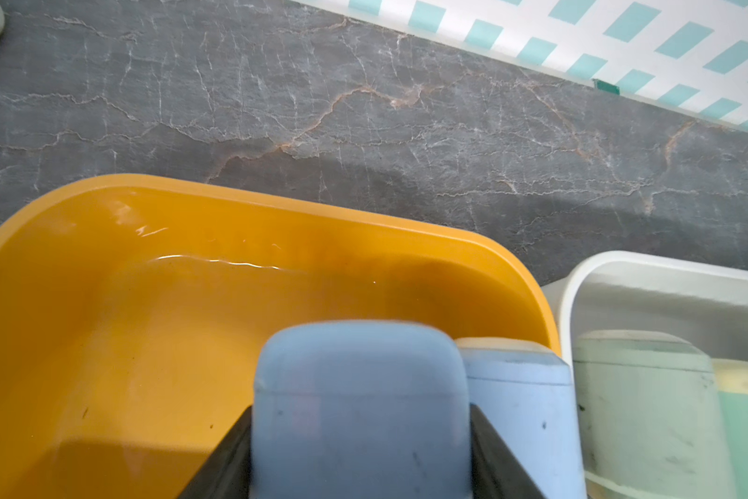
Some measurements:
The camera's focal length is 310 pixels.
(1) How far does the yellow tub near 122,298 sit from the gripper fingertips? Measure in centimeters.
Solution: Close to 15.4 centimeters.
